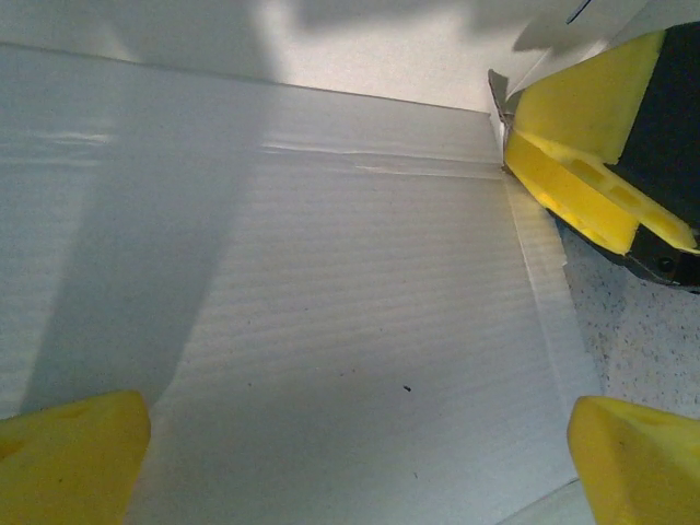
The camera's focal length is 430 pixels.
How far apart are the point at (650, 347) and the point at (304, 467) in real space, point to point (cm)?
Somewhere around 19.0 cm.
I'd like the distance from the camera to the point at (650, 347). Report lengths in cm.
Its depth is about 21.2 cm.
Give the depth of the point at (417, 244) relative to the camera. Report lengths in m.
The camera is 0.153 m from the point at (417, 244).
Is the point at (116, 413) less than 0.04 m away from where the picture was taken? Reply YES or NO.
NO.
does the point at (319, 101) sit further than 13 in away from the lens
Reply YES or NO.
NO.
